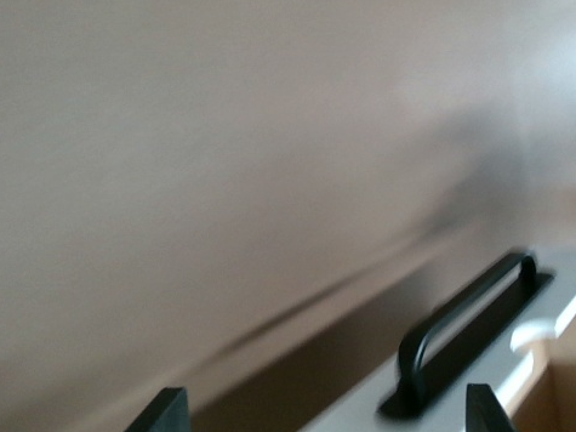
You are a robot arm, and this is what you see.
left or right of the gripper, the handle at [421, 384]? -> right
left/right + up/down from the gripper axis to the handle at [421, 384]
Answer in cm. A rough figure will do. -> right 5 cm / down 4 cm
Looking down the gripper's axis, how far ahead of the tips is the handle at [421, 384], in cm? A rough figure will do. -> roughly 10 cm
